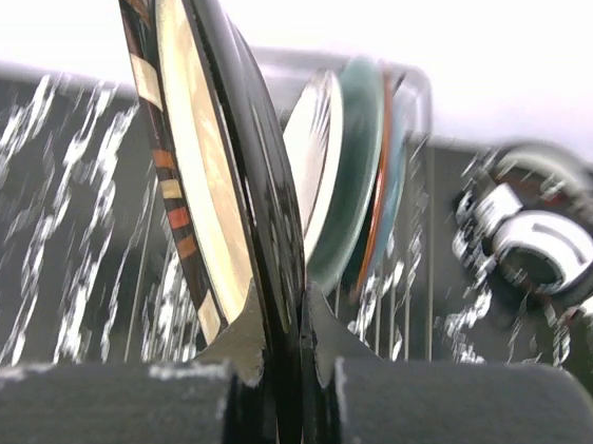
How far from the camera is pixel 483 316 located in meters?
0.475

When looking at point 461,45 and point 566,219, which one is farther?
point 566,219

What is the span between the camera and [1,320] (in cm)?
44.4

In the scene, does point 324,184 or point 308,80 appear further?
point 308,80

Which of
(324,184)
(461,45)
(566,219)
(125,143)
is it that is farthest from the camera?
(125,143)

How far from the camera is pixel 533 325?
1.558ft

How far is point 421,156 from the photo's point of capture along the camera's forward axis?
53.7cm

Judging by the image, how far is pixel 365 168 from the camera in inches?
11.52

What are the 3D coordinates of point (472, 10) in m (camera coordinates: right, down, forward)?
(0.147, -0.178, 0.350)

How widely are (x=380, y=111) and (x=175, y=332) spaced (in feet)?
1.043

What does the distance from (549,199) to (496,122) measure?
108 millimetres

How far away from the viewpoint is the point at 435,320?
0.471 meters

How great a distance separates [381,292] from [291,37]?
29.1 centimetres

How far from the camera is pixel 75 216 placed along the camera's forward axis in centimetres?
48.6

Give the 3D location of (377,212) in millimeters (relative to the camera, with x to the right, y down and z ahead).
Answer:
(57, -7, 291)

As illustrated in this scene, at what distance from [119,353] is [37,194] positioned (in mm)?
219

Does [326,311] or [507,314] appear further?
[507,314]

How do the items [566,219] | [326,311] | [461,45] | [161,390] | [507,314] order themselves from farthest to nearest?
1. [507,314]
2. [566,219]
3. [461,45]
4. [326,311]
5. [161,390]

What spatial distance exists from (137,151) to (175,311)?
0.680 feet

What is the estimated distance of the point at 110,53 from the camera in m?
0.473

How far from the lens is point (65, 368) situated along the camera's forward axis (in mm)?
34

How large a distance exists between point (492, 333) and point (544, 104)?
10.22 inches

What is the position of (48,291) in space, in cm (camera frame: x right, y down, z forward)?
(-27.9, 7.8, 45.6)
